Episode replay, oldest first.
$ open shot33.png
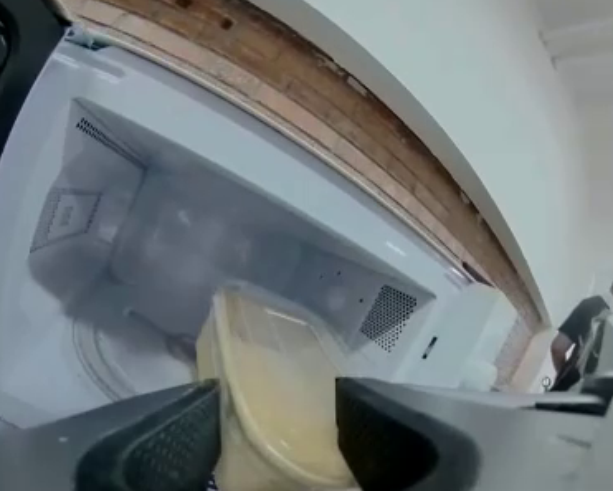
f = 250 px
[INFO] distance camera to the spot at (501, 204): 0.82 m
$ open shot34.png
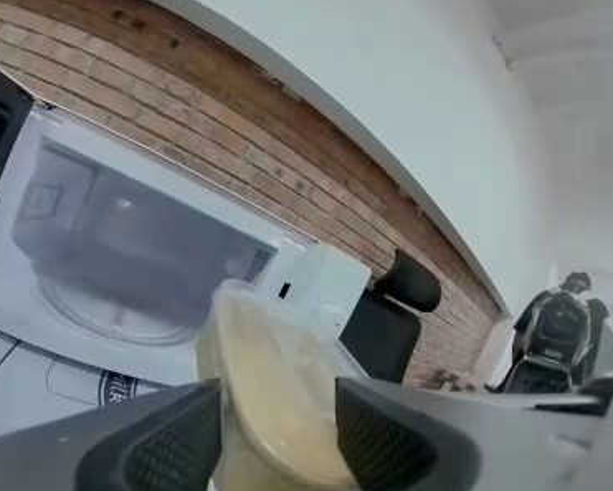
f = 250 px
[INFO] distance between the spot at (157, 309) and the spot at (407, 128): 0.91 m
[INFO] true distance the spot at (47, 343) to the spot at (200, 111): 0.64 m
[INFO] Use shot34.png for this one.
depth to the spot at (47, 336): 0.17 m
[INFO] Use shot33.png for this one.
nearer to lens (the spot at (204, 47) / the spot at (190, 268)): the spot at (190, 268)
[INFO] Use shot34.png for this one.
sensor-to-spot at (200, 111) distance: 0.60 m
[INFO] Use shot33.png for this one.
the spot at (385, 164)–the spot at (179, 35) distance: 0.63 m
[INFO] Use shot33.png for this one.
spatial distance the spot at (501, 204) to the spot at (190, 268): 1.03 m
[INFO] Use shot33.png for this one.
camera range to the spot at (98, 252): 0.26 m
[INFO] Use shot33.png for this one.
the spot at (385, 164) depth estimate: 0.72 m
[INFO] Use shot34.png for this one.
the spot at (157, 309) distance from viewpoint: 0.33 m
